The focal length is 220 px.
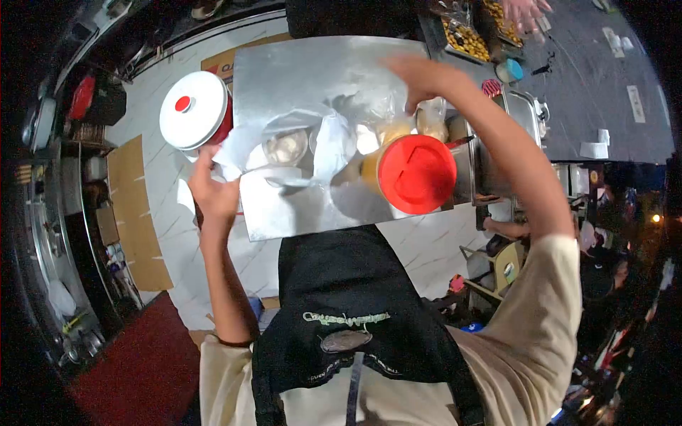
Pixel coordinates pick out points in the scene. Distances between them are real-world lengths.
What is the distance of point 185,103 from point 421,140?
65.0 cm

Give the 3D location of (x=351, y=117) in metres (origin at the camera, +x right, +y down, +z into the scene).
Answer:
(0.007, -0.259, 0.594)

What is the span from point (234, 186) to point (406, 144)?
0.995 ft

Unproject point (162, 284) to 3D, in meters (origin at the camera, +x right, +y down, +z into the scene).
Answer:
(-1.574, 0.648, 1.255)

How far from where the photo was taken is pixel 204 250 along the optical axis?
0.893 feet

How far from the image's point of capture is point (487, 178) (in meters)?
0.570

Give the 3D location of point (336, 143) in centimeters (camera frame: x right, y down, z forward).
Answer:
(-2.8, -14.1, 46.5)

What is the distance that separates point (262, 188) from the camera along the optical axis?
613mm

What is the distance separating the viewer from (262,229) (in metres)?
0.610

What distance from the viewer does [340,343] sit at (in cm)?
20.5

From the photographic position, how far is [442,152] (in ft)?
1.292

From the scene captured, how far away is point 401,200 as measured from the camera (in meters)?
0.426

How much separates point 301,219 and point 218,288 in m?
0.375

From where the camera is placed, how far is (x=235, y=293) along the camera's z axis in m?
0.295

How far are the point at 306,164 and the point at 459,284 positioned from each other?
74.09 inches

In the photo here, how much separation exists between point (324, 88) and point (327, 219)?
1.322ft

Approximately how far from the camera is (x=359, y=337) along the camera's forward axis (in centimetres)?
21.7
